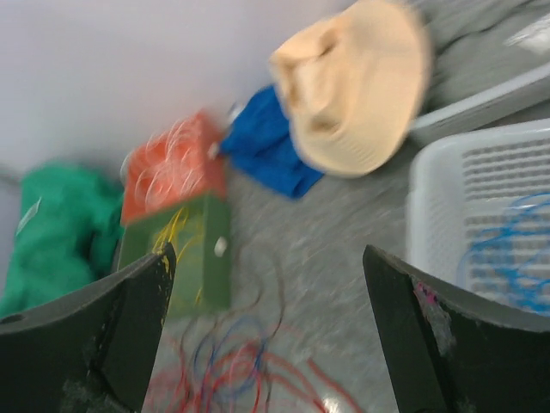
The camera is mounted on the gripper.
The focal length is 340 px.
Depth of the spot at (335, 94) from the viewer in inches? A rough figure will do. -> about 15 in
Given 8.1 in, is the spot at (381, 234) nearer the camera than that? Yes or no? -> no
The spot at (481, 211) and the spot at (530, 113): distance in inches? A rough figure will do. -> about 6 in
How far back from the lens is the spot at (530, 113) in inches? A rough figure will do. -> about 16 in
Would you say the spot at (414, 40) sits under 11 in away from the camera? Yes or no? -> no
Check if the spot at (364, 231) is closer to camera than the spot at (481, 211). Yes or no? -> no
